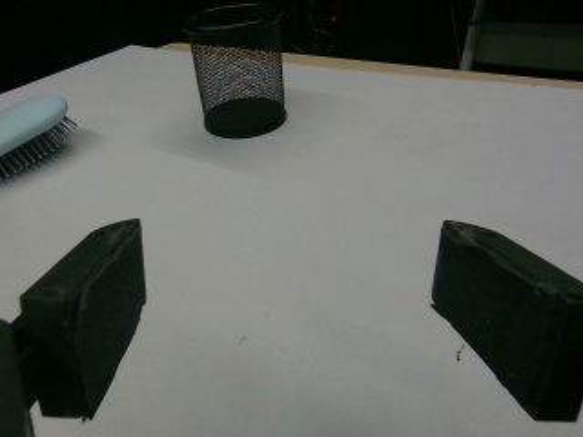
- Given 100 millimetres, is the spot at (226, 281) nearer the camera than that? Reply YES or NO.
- NO.
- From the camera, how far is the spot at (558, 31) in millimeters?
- 1384 millimetres.
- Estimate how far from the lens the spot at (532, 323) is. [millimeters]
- 72 millimetres.
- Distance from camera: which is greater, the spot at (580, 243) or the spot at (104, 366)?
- The spot at (580, 243).
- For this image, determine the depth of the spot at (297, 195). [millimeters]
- 291 millimetres.
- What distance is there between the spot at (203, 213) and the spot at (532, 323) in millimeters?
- 233 millimetres.
